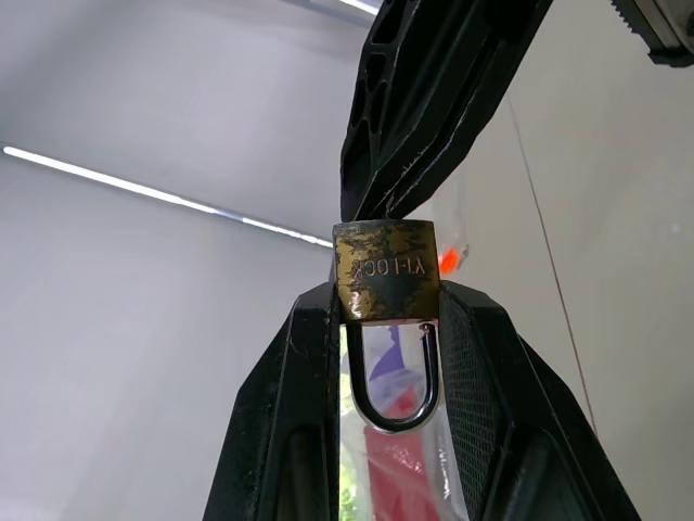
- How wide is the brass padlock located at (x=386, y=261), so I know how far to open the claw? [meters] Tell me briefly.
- The true width of the brass padlock located at (x=386, y=261) is 0.020 m.
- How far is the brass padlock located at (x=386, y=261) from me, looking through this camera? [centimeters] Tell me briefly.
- The brass padlock located at (x=386, y=261) sits 9.7 cm from the camera.
